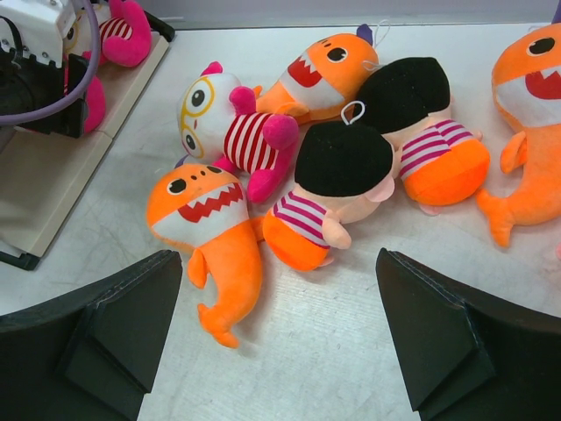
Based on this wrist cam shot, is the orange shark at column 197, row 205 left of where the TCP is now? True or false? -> true
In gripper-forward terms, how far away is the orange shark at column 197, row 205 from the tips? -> ~17.4 centimeters
